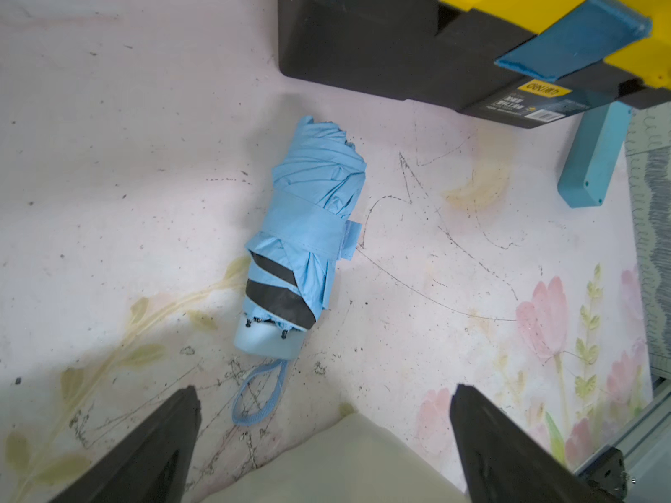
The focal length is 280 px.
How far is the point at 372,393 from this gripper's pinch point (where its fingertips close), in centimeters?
20.6

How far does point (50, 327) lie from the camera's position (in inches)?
7.05

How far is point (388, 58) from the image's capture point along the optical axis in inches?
8.13

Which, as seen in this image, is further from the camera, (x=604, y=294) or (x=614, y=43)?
(x=604, y=294)

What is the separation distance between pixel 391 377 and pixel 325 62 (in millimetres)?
274

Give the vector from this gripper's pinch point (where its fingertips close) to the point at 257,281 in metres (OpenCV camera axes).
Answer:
(-0.051, -0.029, 0.098)

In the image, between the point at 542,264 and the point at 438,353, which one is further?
the point at 542,264

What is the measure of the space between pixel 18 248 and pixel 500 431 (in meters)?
0.266

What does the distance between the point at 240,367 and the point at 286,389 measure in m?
0.045

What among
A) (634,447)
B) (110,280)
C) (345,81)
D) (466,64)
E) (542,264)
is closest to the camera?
(110,280)

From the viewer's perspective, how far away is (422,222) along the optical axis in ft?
0.996

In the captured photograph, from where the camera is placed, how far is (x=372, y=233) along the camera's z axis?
27.9cm

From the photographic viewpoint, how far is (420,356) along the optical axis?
305 mm

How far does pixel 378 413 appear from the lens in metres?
0.285

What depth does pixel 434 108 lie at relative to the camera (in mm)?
308

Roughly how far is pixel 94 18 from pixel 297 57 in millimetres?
140

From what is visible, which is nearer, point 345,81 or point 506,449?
point 506,449

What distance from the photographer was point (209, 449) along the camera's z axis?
0.221m

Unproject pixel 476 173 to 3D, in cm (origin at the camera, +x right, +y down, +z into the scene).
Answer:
(16.4, -8.6, 33.5)

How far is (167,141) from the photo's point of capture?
204 millimetres

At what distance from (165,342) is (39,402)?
77 mm

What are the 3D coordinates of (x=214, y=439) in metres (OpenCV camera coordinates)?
(-0.096, 0.139, 0.222)

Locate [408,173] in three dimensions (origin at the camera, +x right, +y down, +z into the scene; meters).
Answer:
(0.075, -0.076, 0.295)

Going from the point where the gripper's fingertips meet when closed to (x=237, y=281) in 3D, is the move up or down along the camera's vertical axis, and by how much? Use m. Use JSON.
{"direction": "up", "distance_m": 0.025}

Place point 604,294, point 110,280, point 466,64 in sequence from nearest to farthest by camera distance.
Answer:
point 110,280 < point 466,64 < point 604,294

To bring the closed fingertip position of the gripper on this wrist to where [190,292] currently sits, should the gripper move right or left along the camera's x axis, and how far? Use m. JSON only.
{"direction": "left", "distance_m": 0.108}

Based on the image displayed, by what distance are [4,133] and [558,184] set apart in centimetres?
56.2
